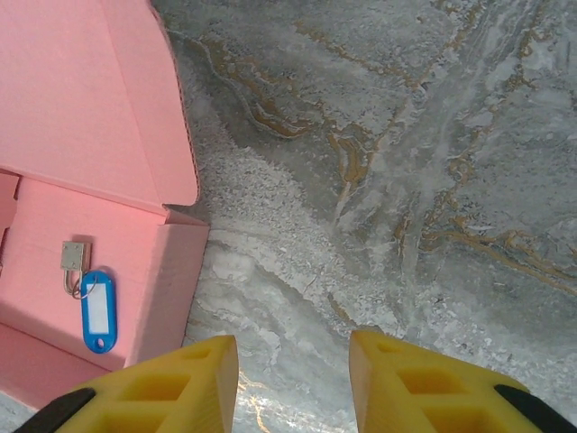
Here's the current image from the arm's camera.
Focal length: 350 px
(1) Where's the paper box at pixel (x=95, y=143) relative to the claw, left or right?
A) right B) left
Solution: B
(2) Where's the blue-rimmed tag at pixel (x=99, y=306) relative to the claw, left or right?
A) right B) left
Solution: B
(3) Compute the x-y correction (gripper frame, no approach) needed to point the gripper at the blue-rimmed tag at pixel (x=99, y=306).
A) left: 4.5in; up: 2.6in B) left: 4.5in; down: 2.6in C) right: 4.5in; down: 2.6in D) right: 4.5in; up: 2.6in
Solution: B
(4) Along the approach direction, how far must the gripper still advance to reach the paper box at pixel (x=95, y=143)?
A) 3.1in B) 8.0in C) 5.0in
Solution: A
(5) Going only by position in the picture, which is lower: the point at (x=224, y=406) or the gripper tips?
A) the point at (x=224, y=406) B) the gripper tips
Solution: A
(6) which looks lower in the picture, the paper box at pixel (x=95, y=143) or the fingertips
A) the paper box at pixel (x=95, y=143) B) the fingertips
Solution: B
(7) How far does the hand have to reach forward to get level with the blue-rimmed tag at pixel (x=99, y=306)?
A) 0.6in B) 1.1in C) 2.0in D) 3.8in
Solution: D
